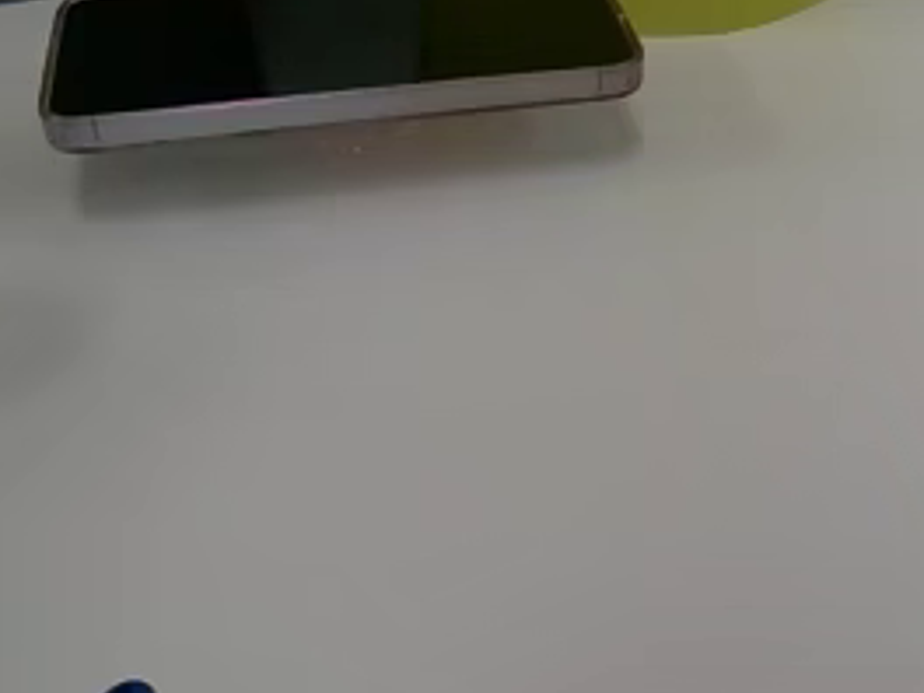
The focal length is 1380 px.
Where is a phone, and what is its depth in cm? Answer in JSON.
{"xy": [106, 71], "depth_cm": 37.2}
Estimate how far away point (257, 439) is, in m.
0.310
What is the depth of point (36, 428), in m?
0.312
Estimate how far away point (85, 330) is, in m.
0.342
